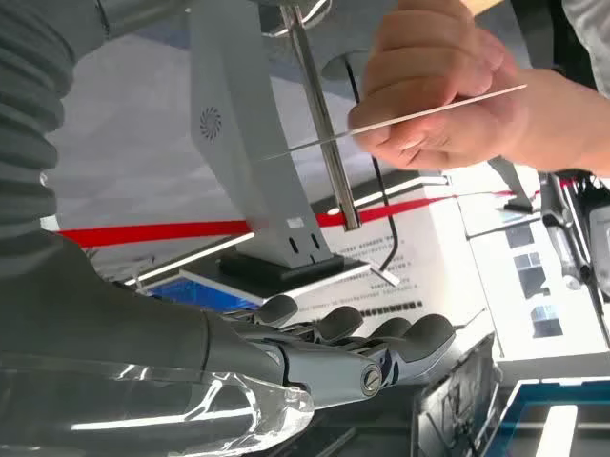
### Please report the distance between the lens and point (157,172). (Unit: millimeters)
About 3329 mm.

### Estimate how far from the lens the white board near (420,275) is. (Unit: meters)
I'd say 5.564 m.

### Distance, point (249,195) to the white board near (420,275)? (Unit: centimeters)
Best guess: 477.2 cm.

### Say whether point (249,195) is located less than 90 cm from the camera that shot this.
no

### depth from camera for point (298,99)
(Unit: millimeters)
About 2639 mm from the camera.

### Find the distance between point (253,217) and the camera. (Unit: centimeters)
Estimated at 118.7 cm.

